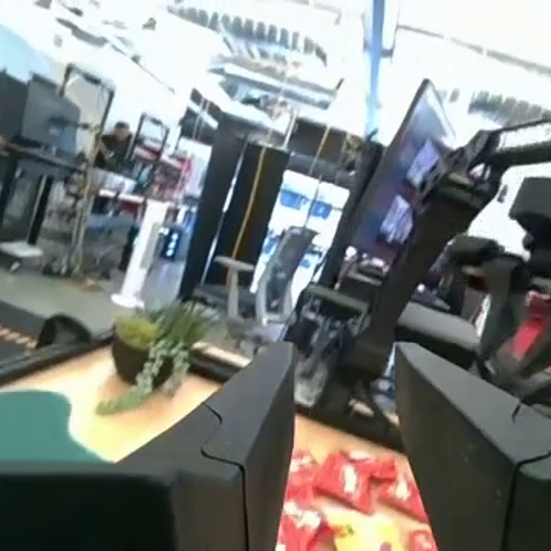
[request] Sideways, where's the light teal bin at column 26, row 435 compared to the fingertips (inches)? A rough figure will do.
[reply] 9 left
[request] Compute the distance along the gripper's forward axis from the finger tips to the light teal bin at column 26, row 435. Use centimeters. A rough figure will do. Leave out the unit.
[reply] 23
